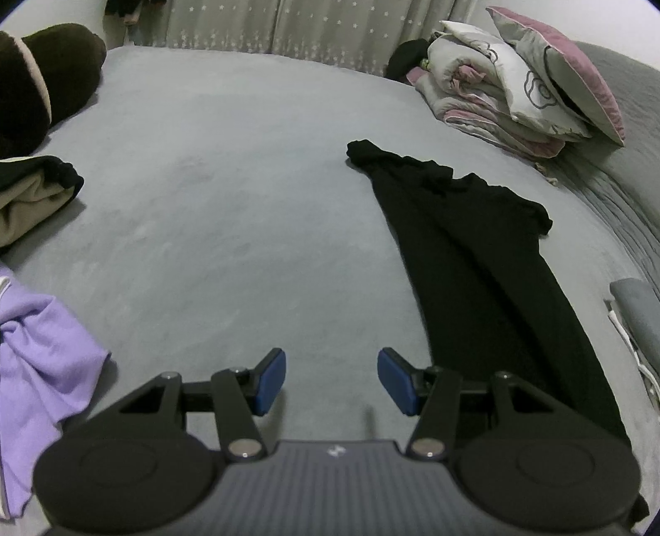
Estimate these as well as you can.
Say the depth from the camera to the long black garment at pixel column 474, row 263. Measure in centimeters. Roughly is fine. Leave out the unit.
32
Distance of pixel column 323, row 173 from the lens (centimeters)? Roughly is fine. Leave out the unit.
39
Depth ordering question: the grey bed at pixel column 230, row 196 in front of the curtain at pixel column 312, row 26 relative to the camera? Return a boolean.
true
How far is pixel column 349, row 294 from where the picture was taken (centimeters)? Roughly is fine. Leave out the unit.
25
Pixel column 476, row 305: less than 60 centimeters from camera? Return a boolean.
true
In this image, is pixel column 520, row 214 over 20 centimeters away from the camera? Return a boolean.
true
